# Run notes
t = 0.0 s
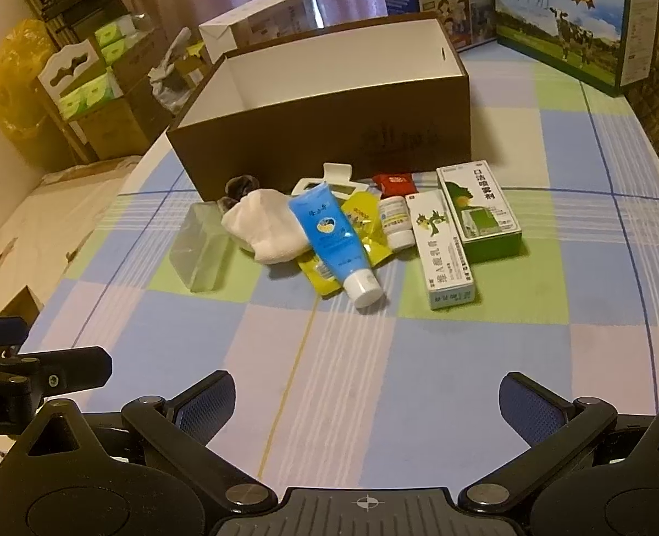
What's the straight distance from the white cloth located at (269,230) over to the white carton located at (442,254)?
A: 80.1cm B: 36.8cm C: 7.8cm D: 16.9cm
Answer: D
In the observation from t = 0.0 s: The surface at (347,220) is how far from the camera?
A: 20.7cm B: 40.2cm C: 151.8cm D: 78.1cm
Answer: B
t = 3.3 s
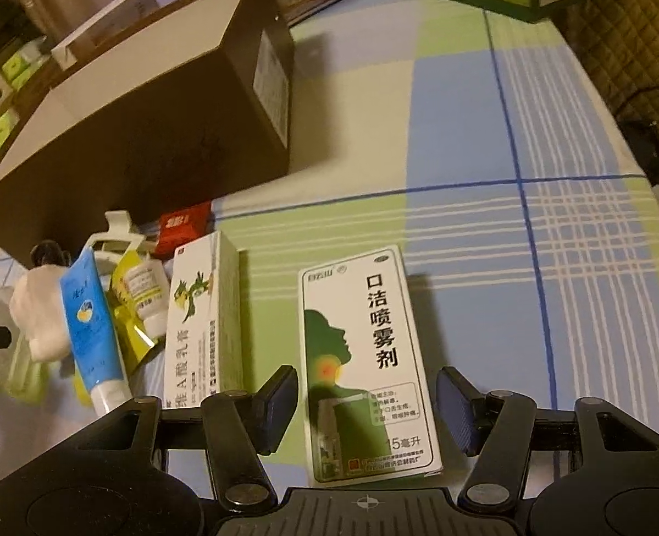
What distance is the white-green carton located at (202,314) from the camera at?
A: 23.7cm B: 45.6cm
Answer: A
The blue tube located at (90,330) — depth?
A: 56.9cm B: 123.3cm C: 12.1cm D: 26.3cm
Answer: D
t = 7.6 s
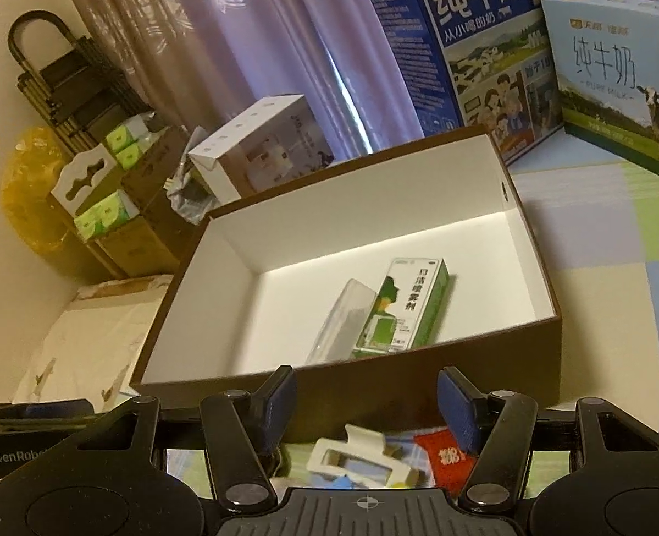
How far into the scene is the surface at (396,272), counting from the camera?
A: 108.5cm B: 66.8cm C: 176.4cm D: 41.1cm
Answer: D
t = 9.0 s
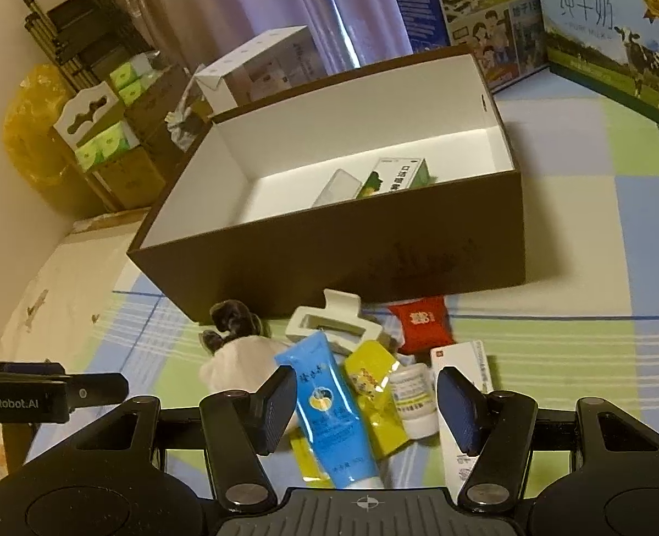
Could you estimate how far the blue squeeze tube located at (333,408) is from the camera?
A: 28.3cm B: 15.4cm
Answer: A
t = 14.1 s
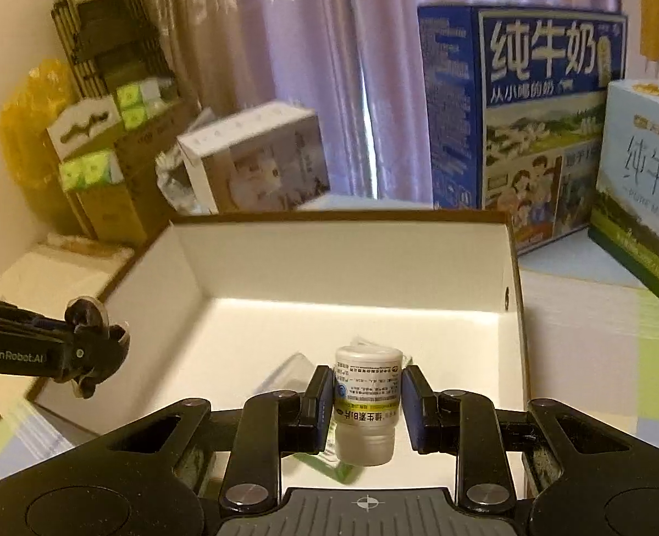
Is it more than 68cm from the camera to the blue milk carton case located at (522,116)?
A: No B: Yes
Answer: A
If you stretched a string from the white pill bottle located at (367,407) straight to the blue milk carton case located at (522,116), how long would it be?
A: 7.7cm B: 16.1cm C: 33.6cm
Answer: C
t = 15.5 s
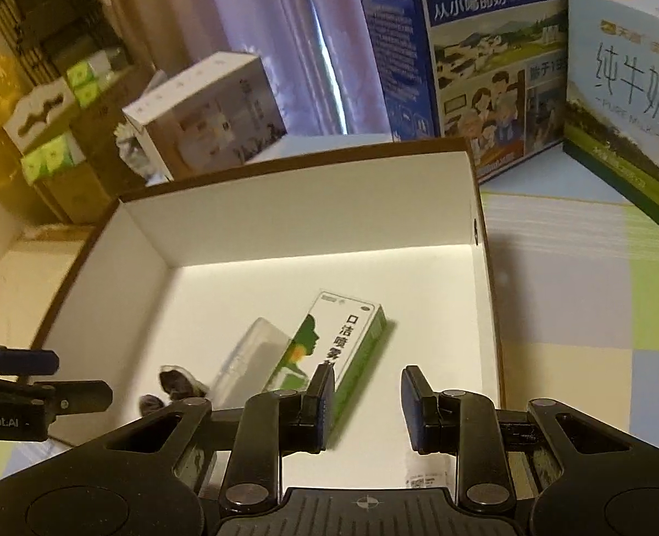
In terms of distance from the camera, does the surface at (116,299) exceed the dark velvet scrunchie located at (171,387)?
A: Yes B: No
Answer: A
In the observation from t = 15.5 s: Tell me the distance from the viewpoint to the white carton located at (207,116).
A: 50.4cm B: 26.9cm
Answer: A
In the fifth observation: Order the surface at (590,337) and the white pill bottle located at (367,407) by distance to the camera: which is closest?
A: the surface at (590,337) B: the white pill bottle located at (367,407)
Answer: B
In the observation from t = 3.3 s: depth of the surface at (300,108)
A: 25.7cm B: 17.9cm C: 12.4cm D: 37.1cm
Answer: D
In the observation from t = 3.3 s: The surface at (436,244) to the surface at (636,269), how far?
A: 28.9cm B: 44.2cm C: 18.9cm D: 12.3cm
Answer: D
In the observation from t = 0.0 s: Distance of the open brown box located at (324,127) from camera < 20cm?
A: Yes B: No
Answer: B
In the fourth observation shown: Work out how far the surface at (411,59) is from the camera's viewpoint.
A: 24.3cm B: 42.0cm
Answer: B
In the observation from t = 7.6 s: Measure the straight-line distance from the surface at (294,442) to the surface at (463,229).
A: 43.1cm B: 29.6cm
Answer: B
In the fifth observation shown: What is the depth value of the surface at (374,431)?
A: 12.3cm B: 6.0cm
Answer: A
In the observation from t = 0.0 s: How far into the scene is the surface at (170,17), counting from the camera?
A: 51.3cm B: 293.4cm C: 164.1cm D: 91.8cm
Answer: C
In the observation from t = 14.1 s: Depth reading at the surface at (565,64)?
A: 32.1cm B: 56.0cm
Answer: A
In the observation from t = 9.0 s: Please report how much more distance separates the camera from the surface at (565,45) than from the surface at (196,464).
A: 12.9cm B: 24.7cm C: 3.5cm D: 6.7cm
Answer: A
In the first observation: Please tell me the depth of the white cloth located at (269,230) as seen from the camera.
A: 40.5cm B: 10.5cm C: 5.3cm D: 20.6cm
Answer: A
